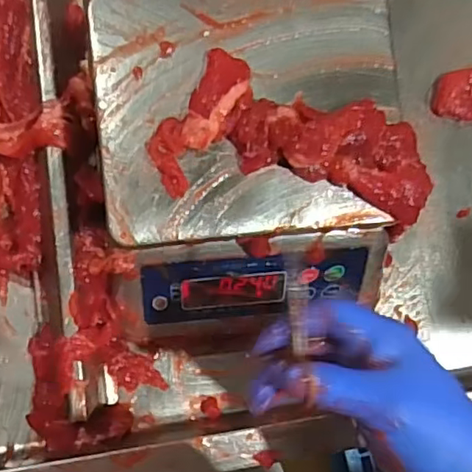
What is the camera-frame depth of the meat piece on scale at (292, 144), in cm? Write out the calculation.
Edge pixels: (166, 118), (424, 207)
Actual span parallel to the image plane: about 19.5 cm
Apparent span = sqrt((424 - 166)^2 + (207 - 118)^2) = 273 px
Focal length: about 570 px
Distance = focal length * actual span / apparent span = 570 * 19.5 / 273 = 40.7 cm
